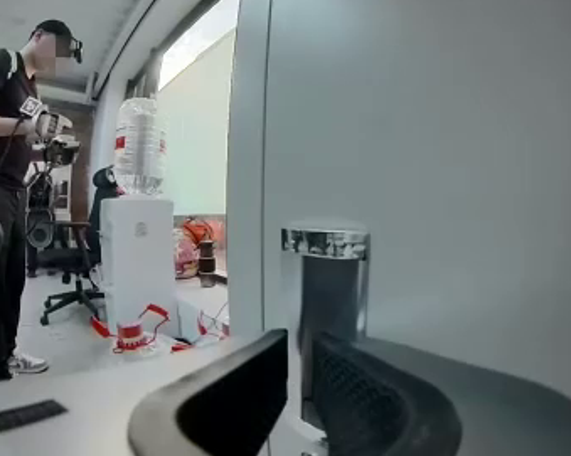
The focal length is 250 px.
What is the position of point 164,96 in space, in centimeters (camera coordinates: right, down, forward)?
(-115.1, -119.5, 208.2)

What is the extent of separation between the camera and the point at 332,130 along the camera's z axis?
0.091 meters

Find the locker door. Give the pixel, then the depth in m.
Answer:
(526, 98), 0.047 m

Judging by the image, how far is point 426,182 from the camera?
0.069m

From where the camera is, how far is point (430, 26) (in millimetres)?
61

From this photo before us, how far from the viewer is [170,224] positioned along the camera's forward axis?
1.107 meters

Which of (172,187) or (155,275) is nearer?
(155,275)

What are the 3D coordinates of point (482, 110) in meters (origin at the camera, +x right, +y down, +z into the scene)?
(0.056, -0.033, 0.055)

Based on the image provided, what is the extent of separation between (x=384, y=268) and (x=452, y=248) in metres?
0.022

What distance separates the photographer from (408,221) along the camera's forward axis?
74 mm

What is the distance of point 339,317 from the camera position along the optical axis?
10.4 centimetres

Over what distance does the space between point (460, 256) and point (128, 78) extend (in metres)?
3.911

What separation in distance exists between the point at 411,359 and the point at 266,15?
17.9cm

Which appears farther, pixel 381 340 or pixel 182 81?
pixel 182 81

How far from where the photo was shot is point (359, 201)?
0.085 meters

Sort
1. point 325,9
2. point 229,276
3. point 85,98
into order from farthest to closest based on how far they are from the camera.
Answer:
point 85,98 > point 229,276 > point 325,9

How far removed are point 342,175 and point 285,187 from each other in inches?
1.13

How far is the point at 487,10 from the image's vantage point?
48mm
